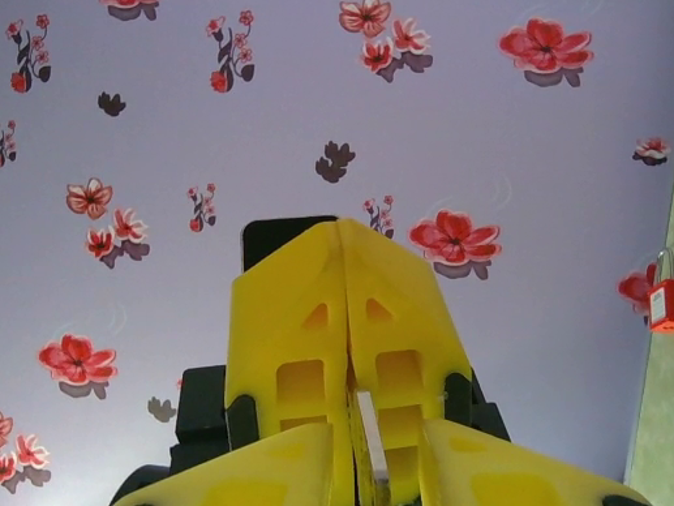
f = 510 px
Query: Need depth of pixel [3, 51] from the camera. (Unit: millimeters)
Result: 742 millimeters.
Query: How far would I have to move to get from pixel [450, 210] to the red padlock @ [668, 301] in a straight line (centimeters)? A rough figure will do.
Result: 28 centimeters.
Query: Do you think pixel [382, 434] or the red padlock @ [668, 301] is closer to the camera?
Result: Pixel [382, 434].
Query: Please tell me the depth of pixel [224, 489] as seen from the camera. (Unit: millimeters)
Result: 72 millimeters.
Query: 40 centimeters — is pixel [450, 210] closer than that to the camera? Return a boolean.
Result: False
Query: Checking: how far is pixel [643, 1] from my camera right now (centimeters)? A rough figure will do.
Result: 62 centimeters.
